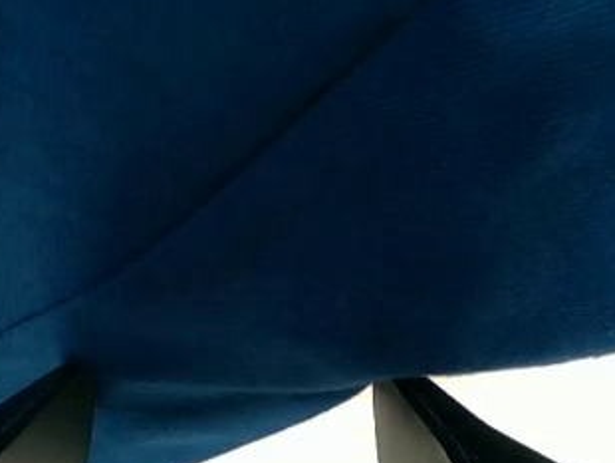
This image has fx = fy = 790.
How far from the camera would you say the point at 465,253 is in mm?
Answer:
118 mm
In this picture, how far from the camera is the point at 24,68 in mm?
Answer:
104 mm
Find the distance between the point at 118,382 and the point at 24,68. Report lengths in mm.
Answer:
56 mm
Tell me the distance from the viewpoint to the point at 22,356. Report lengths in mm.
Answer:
129 mm
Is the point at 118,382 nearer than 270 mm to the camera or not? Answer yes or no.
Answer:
yes
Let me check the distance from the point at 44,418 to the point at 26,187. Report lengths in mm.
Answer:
34 mm
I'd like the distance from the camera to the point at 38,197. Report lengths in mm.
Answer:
115 mm
